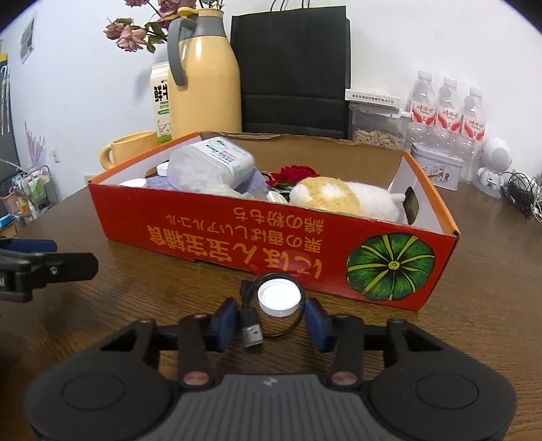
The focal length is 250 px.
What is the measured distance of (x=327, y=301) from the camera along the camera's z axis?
0.18 m

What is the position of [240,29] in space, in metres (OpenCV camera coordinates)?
(-0.065, -0.457, 0.388)

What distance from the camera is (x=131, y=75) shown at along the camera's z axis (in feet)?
2.06

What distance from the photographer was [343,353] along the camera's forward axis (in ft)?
0.22

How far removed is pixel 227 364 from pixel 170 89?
442 mm

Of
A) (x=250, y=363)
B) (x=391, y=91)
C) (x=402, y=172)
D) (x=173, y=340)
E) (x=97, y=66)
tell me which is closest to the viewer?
(x=173, y=340)

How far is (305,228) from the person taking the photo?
154mm

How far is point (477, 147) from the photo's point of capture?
14.74 inches

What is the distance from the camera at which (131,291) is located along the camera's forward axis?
0.605 feet

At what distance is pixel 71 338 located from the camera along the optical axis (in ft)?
0.46

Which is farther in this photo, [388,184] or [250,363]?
[388,184]

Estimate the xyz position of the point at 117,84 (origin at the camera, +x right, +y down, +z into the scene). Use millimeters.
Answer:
(-571, -595, 662)

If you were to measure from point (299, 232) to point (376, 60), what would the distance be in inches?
20.61

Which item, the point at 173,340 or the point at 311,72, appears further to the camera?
the point at 311,72

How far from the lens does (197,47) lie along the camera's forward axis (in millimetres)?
317

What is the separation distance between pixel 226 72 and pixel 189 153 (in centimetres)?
24.5

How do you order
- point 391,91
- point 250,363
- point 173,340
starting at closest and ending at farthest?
point 173,340, point 250,363, point 391,91

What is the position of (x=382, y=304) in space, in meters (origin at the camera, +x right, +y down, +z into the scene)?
(0.083, 0.045, 0.172)

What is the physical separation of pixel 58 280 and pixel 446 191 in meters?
0.54

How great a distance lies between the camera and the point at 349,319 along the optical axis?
0.09 m

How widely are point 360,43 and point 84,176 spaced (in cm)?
133.3

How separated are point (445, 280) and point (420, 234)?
0.345 feet

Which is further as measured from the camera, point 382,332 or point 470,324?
point 470,324
